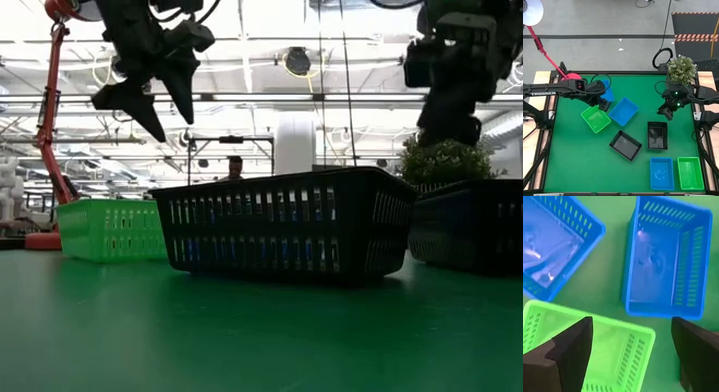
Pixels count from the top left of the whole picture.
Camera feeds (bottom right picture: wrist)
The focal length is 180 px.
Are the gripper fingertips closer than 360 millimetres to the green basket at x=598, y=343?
yes
